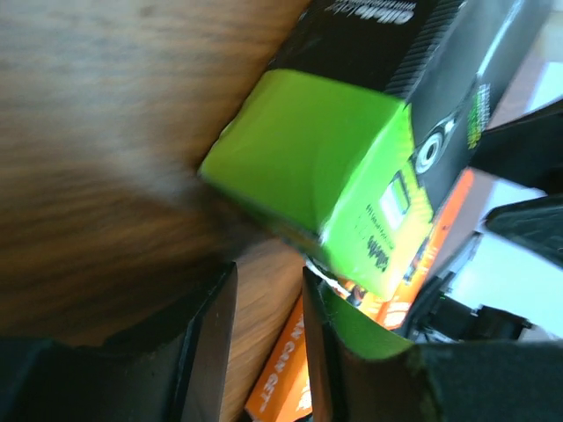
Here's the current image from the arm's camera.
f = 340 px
Compared with the surface at 448,152, is the surface at 210,59 closer to the camera? Reply YES or NO. YES
what's the real distance the surface at 274,124 to the surface at 428,137
Use millimeters. A rough figure will do. Just the number. 57
The surface at 504,52 or the surface at 428,137: which one is farther away from the camera? surface at 504,52
How far is the surface at 274,124 from me, looking through this camera? Use millimeters. A rough figure will do. Just the number. 106
